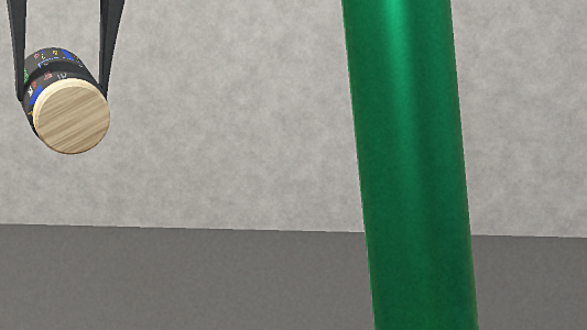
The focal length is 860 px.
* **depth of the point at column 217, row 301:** 265.9 cm.
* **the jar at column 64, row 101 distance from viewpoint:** 61.3 cm.
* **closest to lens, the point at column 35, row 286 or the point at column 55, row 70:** The point at column 55, row 70.
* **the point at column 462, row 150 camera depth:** 44.4 cm.
